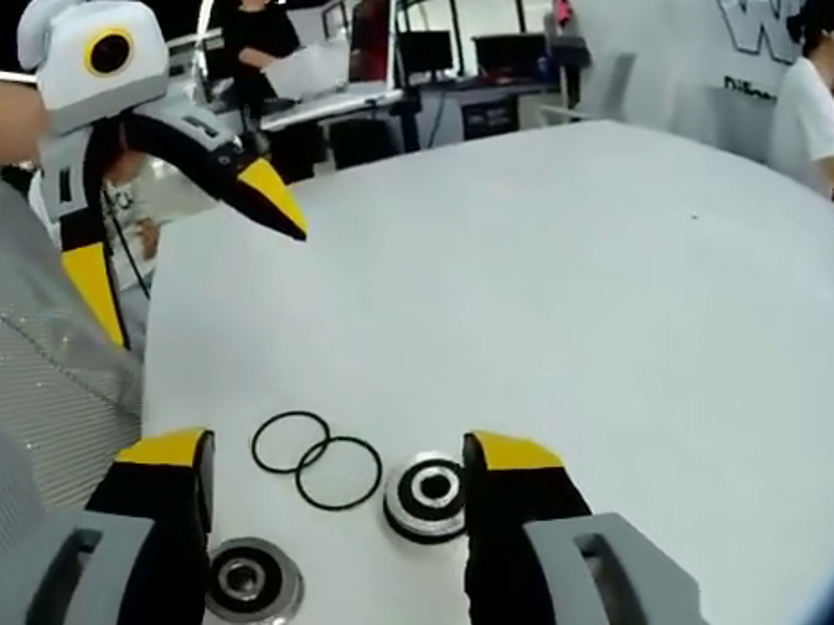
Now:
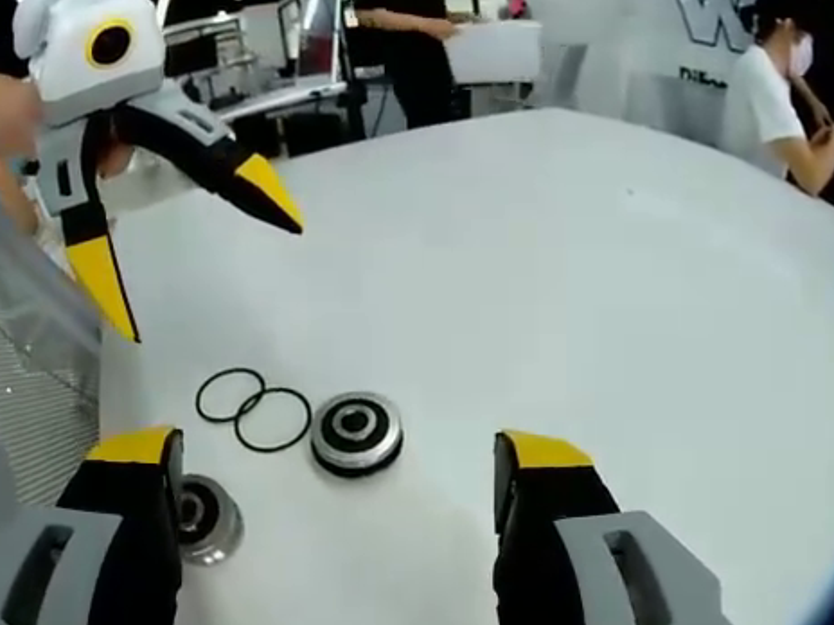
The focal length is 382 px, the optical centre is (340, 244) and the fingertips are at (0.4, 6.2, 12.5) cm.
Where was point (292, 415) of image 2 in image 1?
[360, 470]
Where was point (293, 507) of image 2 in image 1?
[361, 572]
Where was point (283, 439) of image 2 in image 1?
[350, 496]
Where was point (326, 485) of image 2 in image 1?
[399, 553]
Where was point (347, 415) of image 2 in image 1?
[427, 479]
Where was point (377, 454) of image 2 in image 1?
[457, 522]
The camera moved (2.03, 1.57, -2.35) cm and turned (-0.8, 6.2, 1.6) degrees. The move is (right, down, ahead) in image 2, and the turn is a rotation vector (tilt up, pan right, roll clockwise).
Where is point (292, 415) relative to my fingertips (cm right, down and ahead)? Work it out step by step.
In image 1: (360, 470)
Lens distortion: too large to triangulate
Estimated depth ≈ 18.3 cm
Right of the camera ≈ -2.5 cm
Down from the camera ≈ 8.9 cm
Offset = (right, down, depth) − fingertips = (-2.5, 8.9, 18.3) − (0.4, 6.2, 12.5) = (-2.9, 2.7, 5.8) cm
If I closed now, would that point be between the fingertips? no
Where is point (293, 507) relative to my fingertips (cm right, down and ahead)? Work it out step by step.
In image 1: (361, 572)
Lens distortion: too large to triangulate
Estimated depth ≈ 13.7 cm
Right of the camera ≈ -2.0 cm
Down from the camera ≈ 11.5 cm
Offset = (right, down, depth) − fingertips = (-2.0, 11.5, 13.7) − (0.4, 6.2, 12.5) = (-2.4, 5.3, 1.2) cm
If I closed now, would that point be between the fingertips? no
